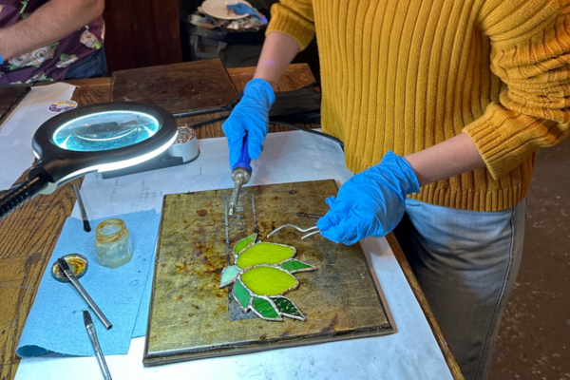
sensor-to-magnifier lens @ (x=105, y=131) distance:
1.1 meters.
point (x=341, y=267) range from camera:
1.2 meters.
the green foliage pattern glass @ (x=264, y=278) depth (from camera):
1.2 meters.
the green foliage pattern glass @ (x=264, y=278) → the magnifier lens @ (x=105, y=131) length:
0.4 meters.
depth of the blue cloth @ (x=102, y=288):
1.2 meters.
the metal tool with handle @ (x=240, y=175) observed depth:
1.4 meters.
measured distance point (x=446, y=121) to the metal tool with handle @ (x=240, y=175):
0.4 meters.
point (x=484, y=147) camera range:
1.3 meters.
